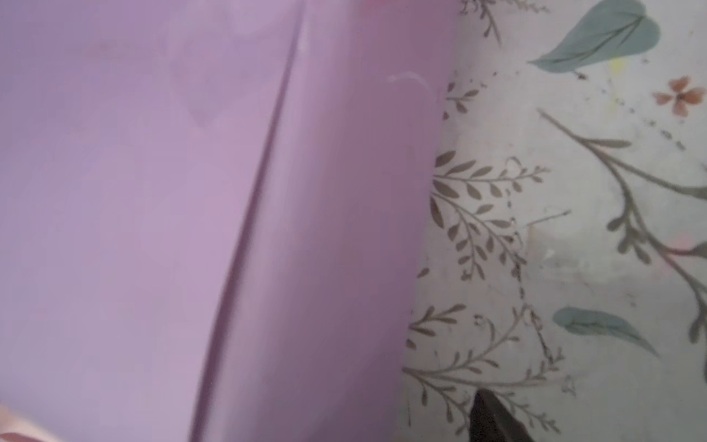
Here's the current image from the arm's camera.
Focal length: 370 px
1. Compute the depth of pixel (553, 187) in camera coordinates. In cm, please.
roughly 10.7 cm
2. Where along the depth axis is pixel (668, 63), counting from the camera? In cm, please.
roughly 10.1 cm
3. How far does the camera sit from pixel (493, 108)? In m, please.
roughly 0.115 m
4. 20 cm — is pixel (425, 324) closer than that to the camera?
yes
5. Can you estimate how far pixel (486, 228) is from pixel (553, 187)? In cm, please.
roughly 2.2 cm
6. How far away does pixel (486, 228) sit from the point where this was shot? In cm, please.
roughly 11.2 cm
